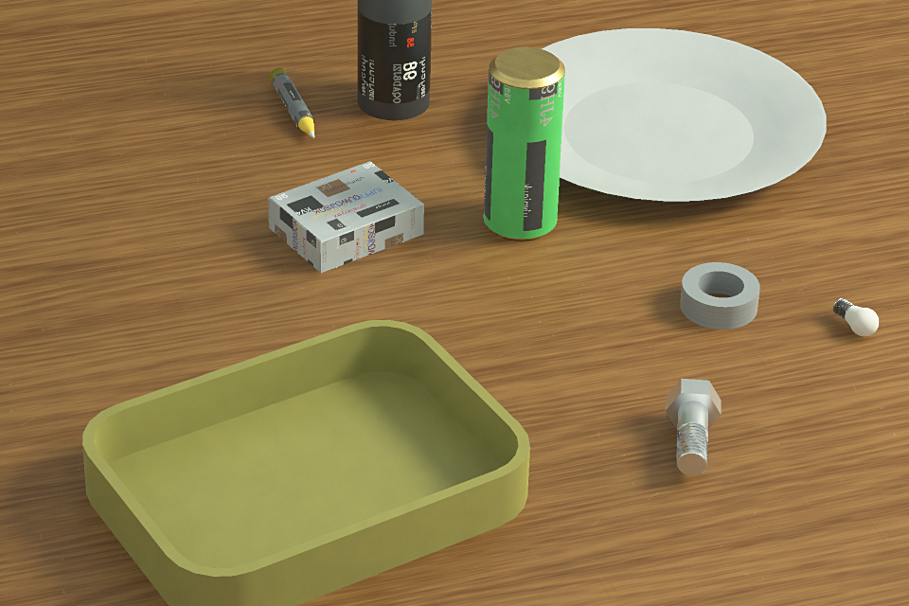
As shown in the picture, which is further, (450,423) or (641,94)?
(641,94)

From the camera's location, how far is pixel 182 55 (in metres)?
2.06

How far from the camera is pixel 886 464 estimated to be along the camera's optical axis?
5.433 ft

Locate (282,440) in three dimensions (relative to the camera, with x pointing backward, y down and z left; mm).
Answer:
(-1656, 88, 110)

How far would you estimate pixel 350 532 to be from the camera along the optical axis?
1.53 meters

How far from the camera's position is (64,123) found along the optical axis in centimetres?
196.8

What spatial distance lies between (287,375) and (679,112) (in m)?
0.46

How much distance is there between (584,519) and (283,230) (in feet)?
1.19

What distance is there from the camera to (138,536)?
60.73 inches

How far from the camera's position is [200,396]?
1.65 metres

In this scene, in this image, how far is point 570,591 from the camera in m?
1.55

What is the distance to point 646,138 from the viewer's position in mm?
1962

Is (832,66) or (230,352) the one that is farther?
(832,66)

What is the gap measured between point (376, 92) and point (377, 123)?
2.4 centimetres

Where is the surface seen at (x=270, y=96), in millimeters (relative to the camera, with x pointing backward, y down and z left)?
(-2008, -161, 143)

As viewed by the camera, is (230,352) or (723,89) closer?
(230,352)

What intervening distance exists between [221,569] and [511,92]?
445 millimetres
